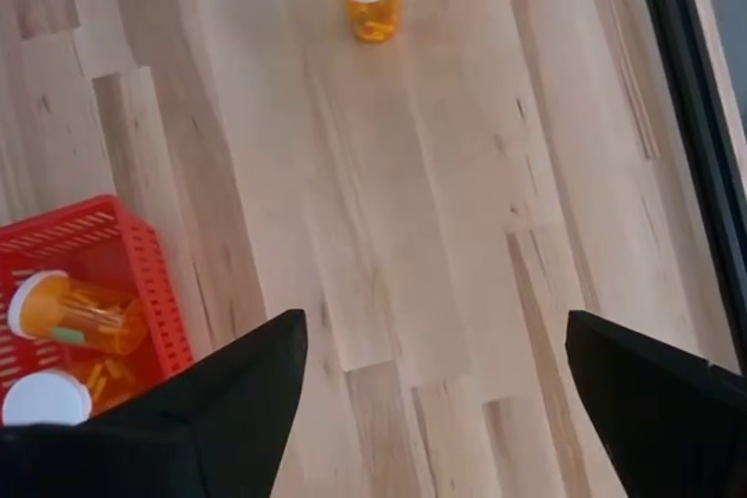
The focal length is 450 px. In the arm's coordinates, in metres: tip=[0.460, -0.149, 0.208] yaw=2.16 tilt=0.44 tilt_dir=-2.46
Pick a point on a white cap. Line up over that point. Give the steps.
White cap: at (47, 399)
Spot straight below the gripper: (426, 300)
Gap right in the image: about -0.215 m
Gap up in the image: about -0.056 m
Image right, in the arm's axes = (cos(yaw), sin(yaw)) = (cos(2.16), sin(2.16)) = (-0.556, 0.831)
Image up, in the arm's axes = (-sin(yaw), cos(yaw)) = (-0.831, -0.556)
Move = gap right * image right + gap up * image up = -0.215 * (-0.556, 0.831) + (-0.056) * (-0.831, -0.556) = (0.166, -0.148) m
Goal = tip + move = (0.460, -0.149) + (0.166, -0.148) = (0.626, -0.297) m
Distance to move = sqrt(0.166^2 + (-0.148)^2) = 0.222 m
Already lined up (within 0.02 m)? 0.222 >= 0.02, so no
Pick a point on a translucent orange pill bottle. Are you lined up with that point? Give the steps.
Translucent orange pill bottle: at (375, 26)
Spot straight below the gripper: (426, 300)
Gap right in the image: about -0.036 m
Gap up in the image: about 0.186 m
Image right, in the arm's axes = (cos(yaw), sin(yaw)) = (cos(2.16), sin(2.16)) = (-0.556, 0.831)
Image up, in the arm's axes = (-sin(yaw), cos(yaw)) = (-0.831, -0.556)
Move = gap right * image right + gap up * image up = -0.036 * (-0.556, 0.831) + 0.186 * (-0.831, -0.556) = (-0.135, -0.133) m
Goal = tip + move = (0.460, -0.149) + (-0.135, -0.133) = (0.325, -0.282) m
Distance to move = sqrt((-0.135)^2 + (-0.133)^2) = 0.190 m
Lined up (within 0.02 m)? 0.190 >= 0.02, so no
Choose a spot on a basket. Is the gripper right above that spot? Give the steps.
Basket: at (86, 240)
Spot straight below the gripper: (426, 300)
Gap right in the image: about -0.236 m
Gap up in the image: about 0.040 m
Image right, in the arm's axes = (cos(yaw), sin(yaw)) = (cos(2.16), sin(2.16)) = (-0.556, 0.831)
Image up, in the arm's axes = (-sin(yaw), cos(yaw)) = (-0.831, -0.556)
Move = gap right * image right + gap up * image up = -0.236 * (-0.556, 0.831) + 0.040 * (-0.831, -0.556) = (0.098, -0.218) m
Goal = tip + move = (0.460, -0.149) + (0.098, -0.218) = (0.558, -0.367) m
Distance to move = sqrt(0.098^2 + (-0.218)^2) = 0.239 m
Lined up (within 0.02 m)? 0.239 >= 0.02, so no
